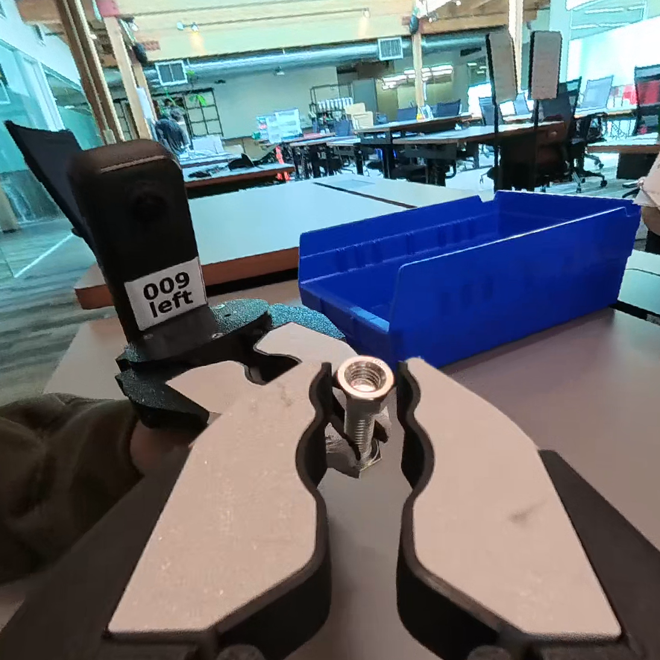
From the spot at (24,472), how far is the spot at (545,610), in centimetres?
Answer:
30 cm
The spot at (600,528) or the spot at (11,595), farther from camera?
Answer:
the spot at (11,595)
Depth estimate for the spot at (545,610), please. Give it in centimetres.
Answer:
6 cm
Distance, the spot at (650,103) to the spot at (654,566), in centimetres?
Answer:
491 cm
